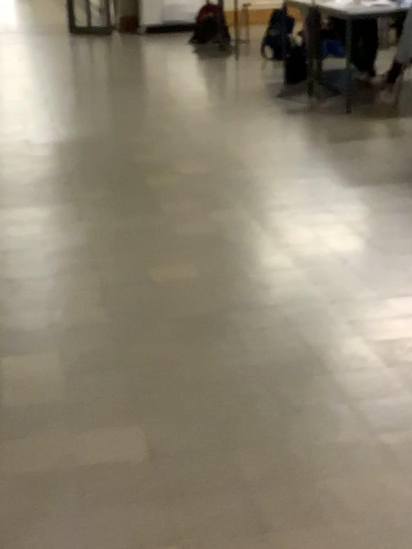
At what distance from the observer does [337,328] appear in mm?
3573

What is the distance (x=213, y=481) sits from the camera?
2.61 m

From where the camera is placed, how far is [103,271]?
4.14 meters

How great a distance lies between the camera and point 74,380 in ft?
10.4

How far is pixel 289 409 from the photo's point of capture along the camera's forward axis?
2988mm

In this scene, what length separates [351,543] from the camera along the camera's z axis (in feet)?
7.72

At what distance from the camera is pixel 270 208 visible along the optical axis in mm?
4923

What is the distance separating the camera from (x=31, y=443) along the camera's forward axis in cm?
280
